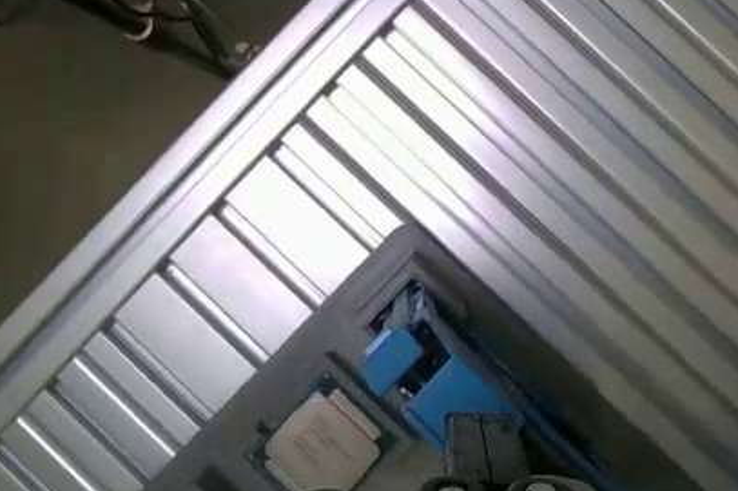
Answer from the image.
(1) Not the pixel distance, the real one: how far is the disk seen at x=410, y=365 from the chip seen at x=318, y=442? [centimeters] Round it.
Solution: My estimate is 16 cm.
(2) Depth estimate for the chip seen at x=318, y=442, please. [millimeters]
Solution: Roughly 319 mm from the viewpoint.
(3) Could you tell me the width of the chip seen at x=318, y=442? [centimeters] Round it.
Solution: Roughly 5 cm.
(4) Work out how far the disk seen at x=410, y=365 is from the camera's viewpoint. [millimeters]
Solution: 183 mm from the camera.
